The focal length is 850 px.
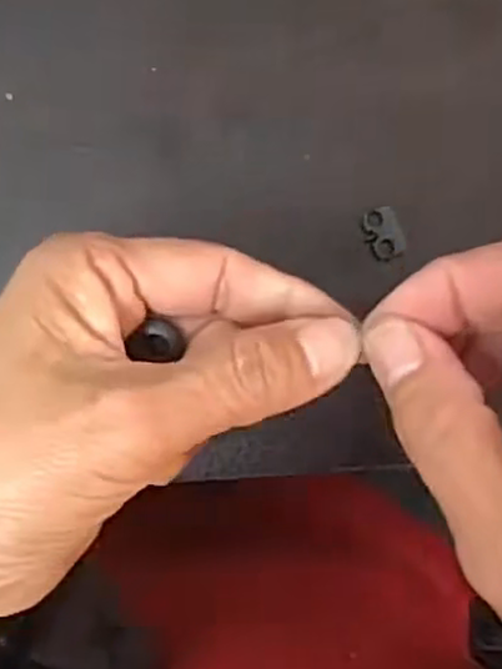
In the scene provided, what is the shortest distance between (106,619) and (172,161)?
0.474ft

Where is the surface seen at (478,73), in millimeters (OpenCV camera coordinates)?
(79, -90, 286)

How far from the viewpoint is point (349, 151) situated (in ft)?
0.925

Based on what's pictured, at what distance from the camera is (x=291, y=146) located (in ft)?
0.930

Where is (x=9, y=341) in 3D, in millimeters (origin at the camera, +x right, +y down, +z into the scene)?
(-55, 1, 195)

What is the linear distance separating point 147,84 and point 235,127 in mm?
33

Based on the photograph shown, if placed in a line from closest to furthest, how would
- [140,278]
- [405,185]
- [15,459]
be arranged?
[15,459], [140,278], [405,185]

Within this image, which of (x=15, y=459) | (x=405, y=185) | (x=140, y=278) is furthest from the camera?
(x=405, y=185)

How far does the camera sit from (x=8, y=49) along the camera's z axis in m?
0.277

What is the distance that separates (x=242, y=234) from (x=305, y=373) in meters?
0.100

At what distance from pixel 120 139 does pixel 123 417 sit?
13.4cm

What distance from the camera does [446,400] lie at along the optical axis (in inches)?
7.41

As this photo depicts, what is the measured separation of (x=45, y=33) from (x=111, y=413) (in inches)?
6.30

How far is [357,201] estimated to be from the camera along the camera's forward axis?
0.282 meters

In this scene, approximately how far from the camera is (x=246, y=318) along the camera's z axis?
0.215 m

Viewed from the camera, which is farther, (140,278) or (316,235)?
(316,235)

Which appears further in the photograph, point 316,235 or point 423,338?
point 316,235

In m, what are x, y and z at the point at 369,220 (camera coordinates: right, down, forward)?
(0.040, -0.039, 0.282)

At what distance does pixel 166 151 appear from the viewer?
11.19 inches

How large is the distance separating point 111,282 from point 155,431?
4.2 centimetres

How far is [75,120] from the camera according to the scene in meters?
0.283

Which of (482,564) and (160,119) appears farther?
(160,119)

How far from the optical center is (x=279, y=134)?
0.283m
